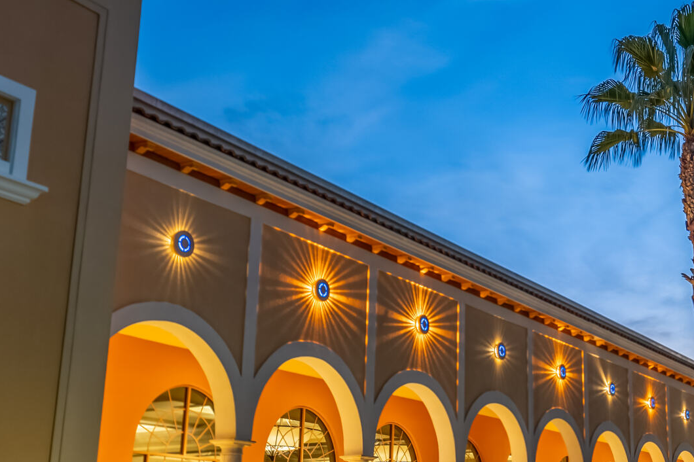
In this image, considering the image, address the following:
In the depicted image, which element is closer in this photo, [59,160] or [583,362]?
[59,160]

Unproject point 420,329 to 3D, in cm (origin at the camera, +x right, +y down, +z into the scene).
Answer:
(168, 222, 2137)

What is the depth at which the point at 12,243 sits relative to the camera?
12378 mm

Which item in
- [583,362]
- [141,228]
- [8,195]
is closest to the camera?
[8,195]

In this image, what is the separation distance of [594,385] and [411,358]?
31.0 ft

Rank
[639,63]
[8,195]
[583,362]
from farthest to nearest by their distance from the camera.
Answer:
1. [583,362]
2. [639,63]
3. [8,195]

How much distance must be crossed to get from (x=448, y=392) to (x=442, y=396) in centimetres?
30

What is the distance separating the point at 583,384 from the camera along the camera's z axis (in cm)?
2739

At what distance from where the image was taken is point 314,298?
18677 millimetres

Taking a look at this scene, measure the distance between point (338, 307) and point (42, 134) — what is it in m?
7.74

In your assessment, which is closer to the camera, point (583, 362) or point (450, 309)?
point (450, 309)

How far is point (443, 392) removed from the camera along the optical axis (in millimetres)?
21678

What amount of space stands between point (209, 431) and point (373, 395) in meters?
3.38

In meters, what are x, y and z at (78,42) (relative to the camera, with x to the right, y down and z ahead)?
(-3.47, -2.49, 13.67)

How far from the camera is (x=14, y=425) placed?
11.9 meters

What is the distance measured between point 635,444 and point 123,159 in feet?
70.2

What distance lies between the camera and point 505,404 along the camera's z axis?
77.8 feet

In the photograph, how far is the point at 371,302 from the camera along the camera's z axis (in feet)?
66.0

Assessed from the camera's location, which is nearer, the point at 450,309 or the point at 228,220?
the point at 228,220

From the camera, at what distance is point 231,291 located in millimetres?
17035

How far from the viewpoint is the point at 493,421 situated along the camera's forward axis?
1081 inches

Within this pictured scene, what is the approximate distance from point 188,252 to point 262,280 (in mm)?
1814

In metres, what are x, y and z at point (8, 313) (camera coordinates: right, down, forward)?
(-3.88, 1.00, 12.16)
